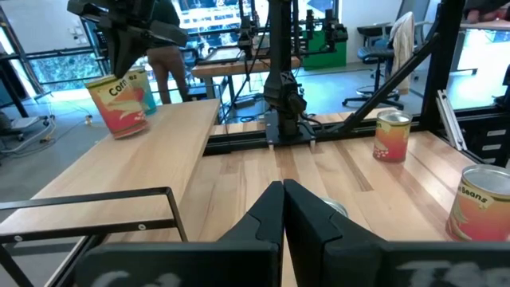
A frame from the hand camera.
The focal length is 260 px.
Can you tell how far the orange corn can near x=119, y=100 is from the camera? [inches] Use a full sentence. The orange corn can near x=119, y=100 lies at roughly 16.5 inches from the camera.
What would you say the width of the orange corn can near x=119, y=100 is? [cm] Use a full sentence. Side to side, the width of the orange corn can near x=119, y=100 is about 6.2 centimetres.
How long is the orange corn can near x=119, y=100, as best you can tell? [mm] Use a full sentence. In the real world, the longest dimension of the orange corn can near x=119, y=100 is about 102 millimetres.
